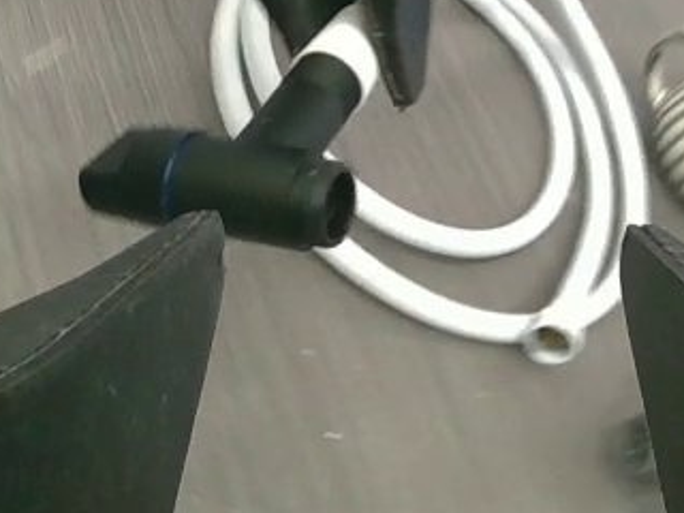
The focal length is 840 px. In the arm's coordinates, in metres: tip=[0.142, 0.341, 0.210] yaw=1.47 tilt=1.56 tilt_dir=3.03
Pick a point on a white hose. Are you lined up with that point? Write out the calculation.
White hose: at (588, 110)
Going straight down, the gripper lands at: (129, 506)
Error right in the picture ≈ 0.217 m
Error up in the picture ≈ 0.258 m
Picture right, in the arm's axes = (cos(yaw), sin(yaw)) = (cos(1.47), sin(1.47)) = (0.101, 0.995)
Picture up, in the arm's axes = (-sin(yaw), cos(yaw)) = (-0.995, 0.101)
Move = error right × picture right + error up × picture up = 0.217 × (0.101, 0.995) + 0.258 × (-0.995, 0.101) = (-0.235, 0.242) m
Goal = tip + move = (0.142, 0.341) + (-0.235, 0.242) = (-0.093, 0.583) m
Length of the move = √((-0.235)² + 0.242²) = 0.337 m
Lined up (within 0.02 m)? 0.337 ≥ 0.02, so no
